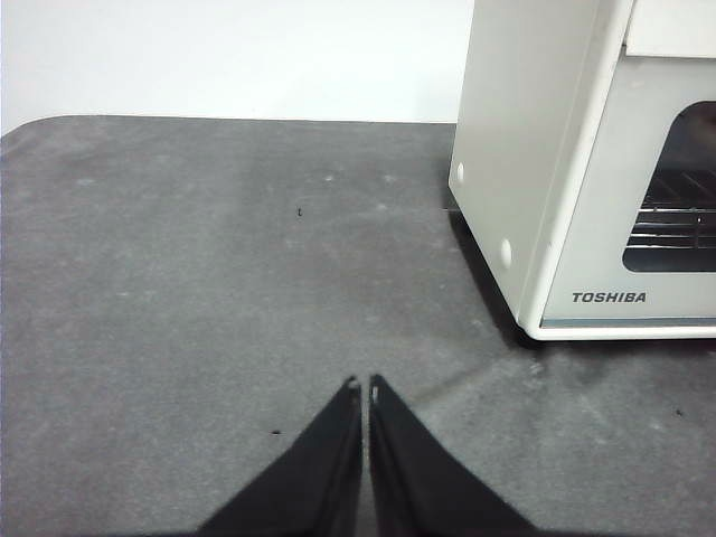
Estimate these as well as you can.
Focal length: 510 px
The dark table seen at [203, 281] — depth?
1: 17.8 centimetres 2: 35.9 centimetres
2
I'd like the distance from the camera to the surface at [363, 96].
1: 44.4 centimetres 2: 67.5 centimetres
2
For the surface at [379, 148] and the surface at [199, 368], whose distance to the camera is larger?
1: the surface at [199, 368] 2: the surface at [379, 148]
2
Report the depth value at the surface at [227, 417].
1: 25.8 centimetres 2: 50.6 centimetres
1
